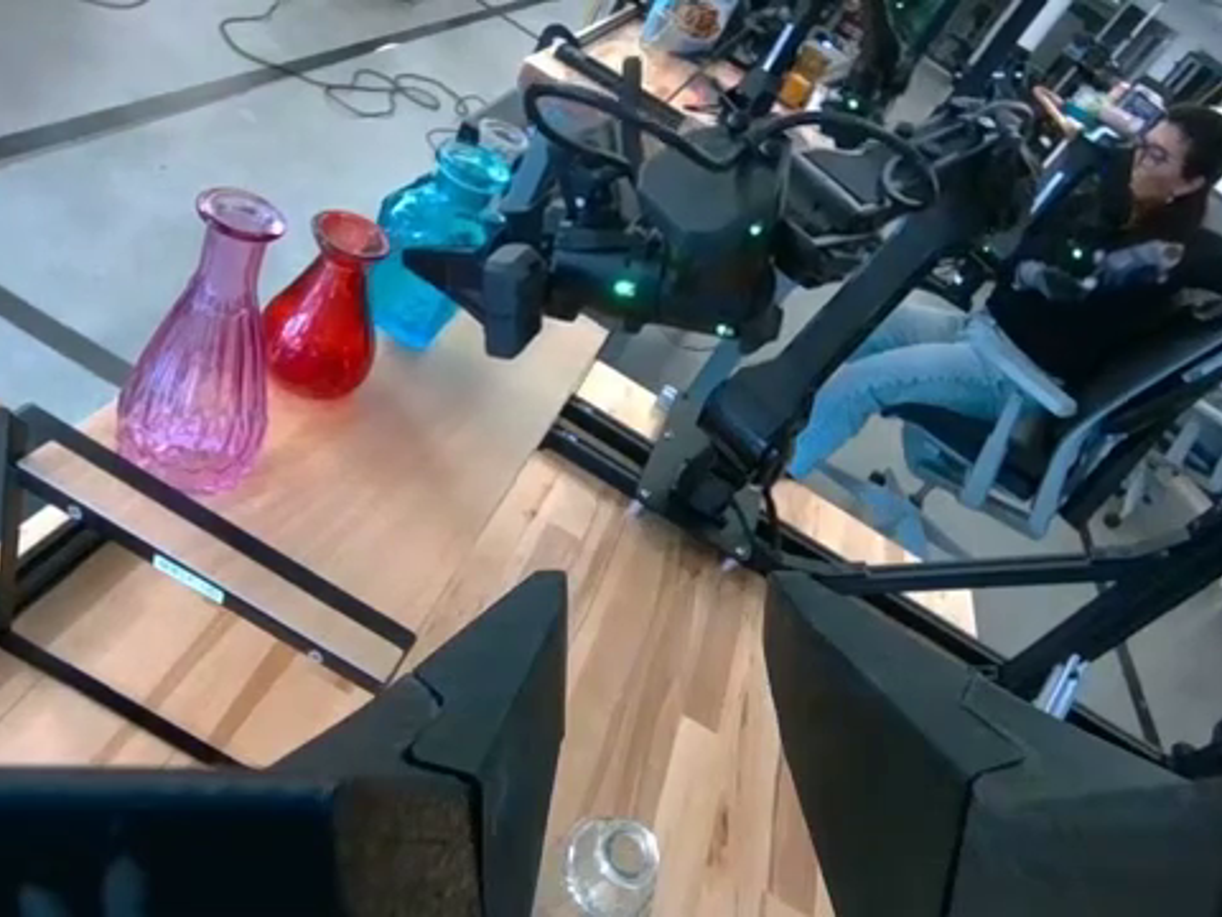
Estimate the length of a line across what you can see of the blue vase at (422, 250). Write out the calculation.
Real size: about 13.5 cm
Endpoints: (384, 333), (471, 146)
Size in pixels = sqrt((471 - 384)^2 + (333 - 146)^2) = 206 px
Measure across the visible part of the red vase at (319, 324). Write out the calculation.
Real size: about 10.5 cm
Endpoints: (310, 393), (335, 211)
Size in pixels = sqrt((335 - 310)^2 + (393 - 211)^2) = 184 px
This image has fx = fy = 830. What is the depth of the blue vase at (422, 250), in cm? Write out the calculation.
Depth = focal length * real size / size in pixels = 830 * 13.5 / 206 = 54.4 cm
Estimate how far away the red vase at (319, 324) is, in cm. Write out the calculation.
Depth = focal length * real size / size in pixels = 830 * 10.5 / 184 = 47.4 cm
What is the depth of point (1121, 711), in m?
2.577
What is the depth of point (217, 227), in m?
0.337
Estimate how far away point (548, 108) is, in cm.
45.4
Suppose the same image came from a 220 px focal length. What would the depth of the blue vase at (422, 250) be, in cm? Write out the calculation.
Depth = focal length * real size / size in pixels = 220 * 13.5 / 206 = 14.4 cm
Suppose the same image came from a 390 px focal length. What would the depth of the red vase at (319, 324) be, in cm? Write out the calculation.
Depth = focal length * real size / size in pixels = 390 * 10.5 / 184 = 22.3 cm
